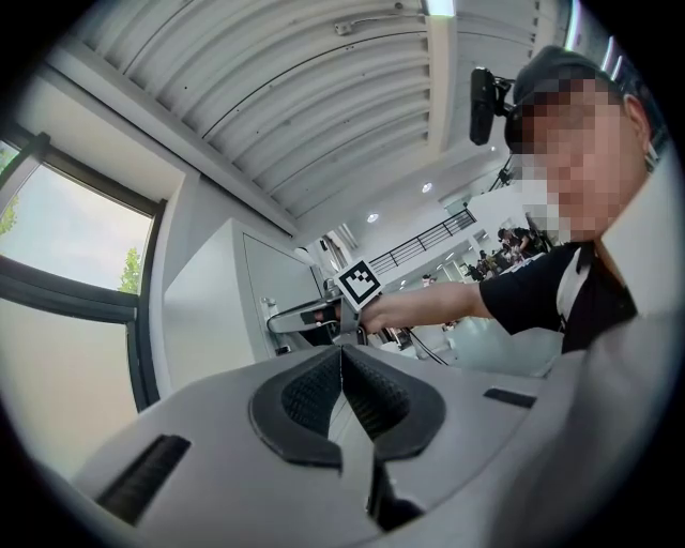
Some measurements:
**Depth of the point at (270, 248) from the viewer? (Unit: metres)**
0.386 m or so.

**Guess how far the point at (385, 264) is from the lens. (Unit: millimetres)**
Approximately 7113 mm.

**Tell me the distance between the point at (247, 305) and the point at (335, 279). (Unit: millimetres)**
About 150 mm.

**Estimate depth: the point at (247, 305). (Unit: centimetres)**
Looks like 23.8 cm.

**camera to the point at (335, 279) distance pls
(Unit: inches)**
About 9.2 in.

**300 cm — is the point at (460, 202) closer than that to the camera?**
no

